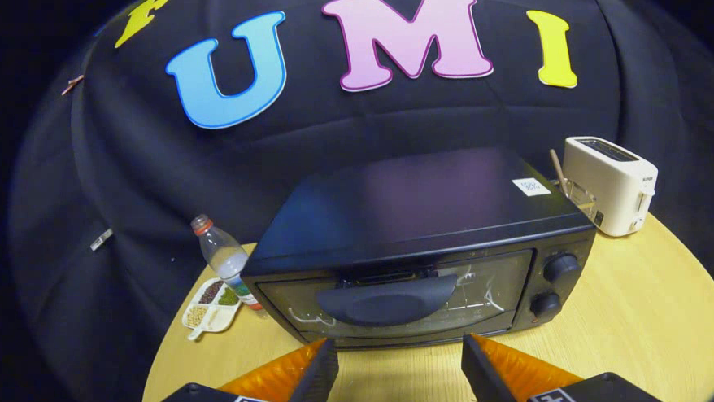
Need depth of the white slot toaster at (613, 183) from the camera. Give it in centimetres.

27.4

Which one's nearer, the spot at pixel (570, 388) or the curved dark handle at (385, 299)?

spot at pixel (570, 388)

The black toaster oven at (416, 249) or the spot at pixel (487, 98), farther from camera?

spot at pixel (487, 98)

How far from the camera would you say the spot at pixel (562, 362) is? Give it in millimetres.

161

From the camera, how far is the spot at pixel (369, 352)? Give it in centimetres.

25.7

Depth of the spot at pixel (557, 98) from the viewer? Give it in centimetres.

53.9

